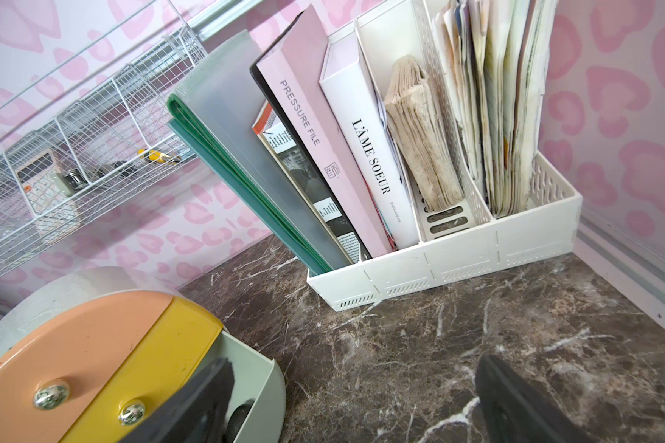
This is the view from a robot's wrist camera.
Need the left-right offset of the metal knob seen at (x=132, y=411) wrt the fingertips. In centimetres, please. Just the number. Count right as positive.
-23.7
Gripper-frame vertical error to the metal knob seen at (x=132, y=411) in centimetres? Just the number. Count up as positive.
-20.1
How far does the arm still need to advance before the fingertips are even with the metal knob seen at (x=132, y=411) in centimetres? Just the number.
9.8
